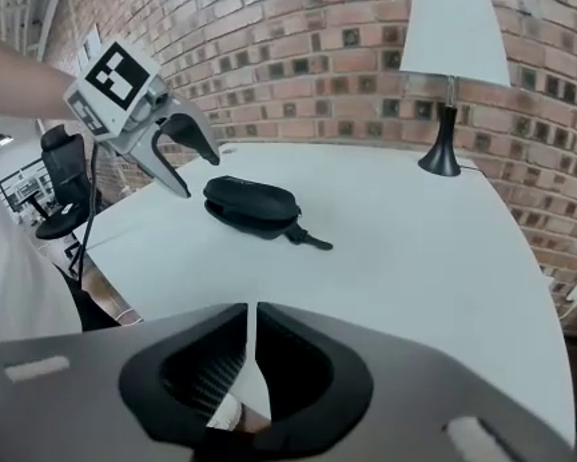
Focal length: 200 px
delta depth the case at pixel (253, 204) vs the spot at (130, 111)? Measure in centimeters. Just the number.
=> 10.1
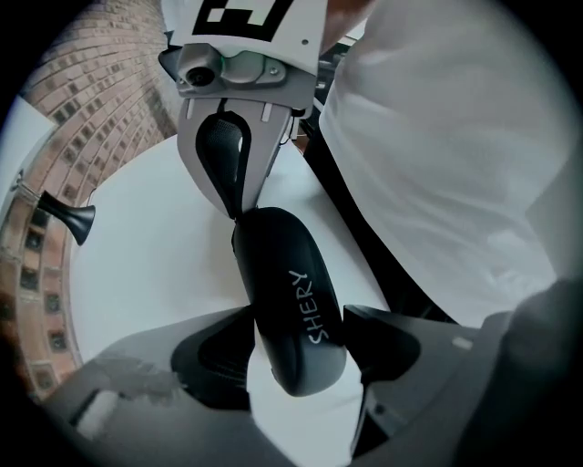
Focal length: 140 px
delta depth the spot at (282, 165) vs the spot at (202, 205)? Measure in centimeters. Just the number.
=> 3.5
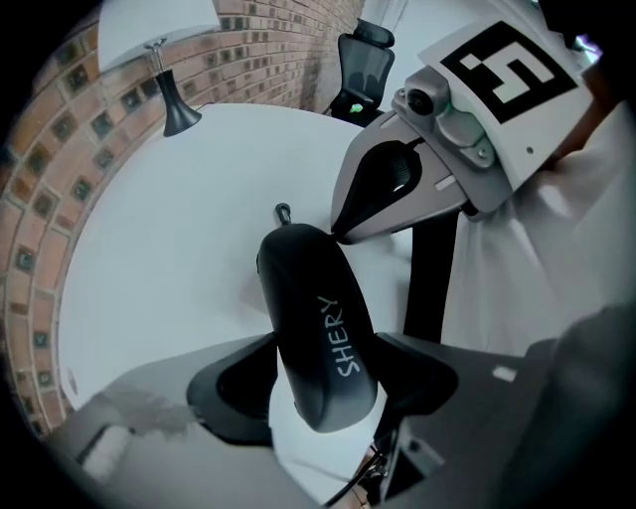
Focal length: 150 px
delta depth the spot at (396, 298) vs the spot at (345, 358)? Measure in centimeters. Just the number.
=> 7.7
